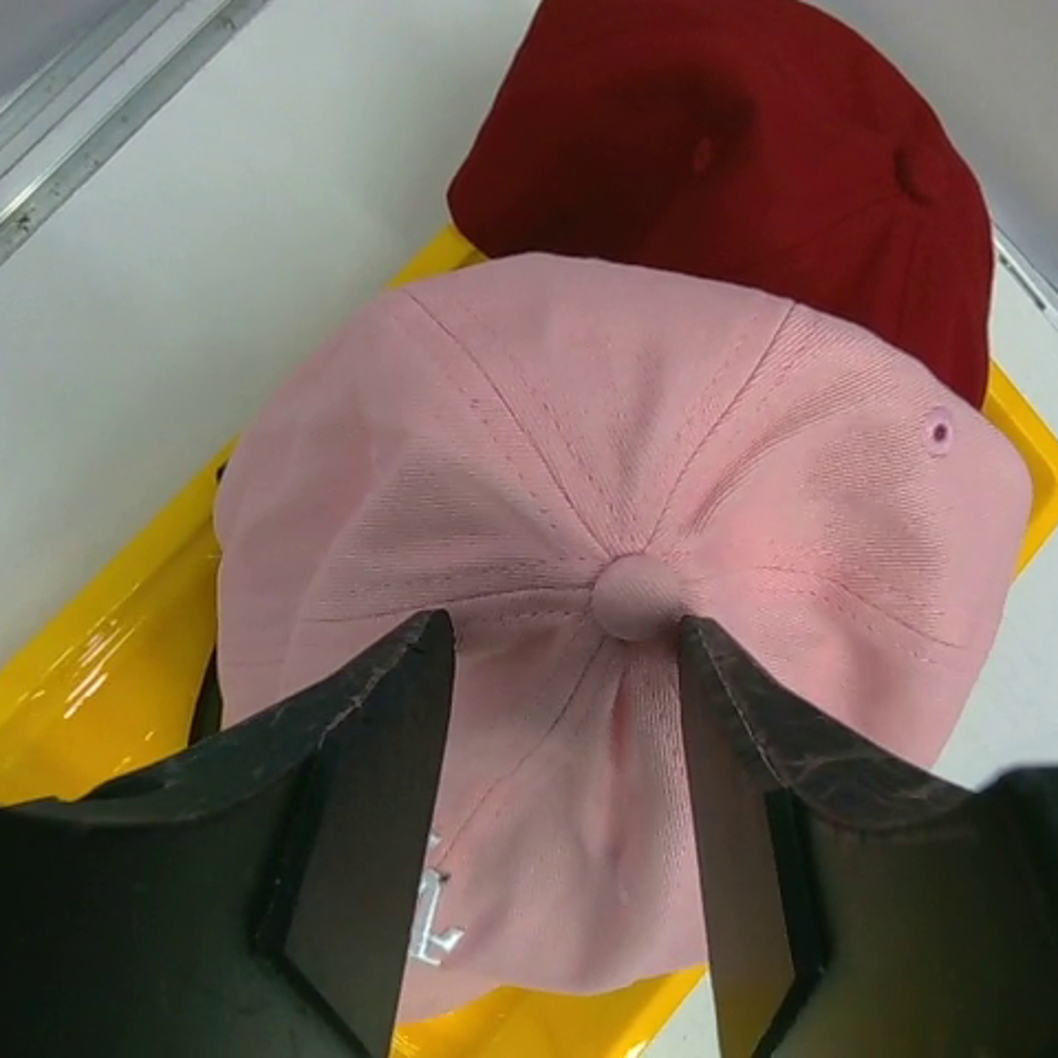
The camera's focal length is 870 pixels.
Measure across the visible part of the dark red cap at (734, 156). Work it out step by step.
True span: about 15.3 cm
Endpoints: (502, 85), (991, 235)
Apparent span = sqrt((991 - 502)^2 + (235 - 85)^2) = 511 px
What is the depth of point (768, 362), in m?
0.15
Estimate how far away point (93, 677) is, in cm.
30.4
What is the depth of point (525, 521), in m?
0.15
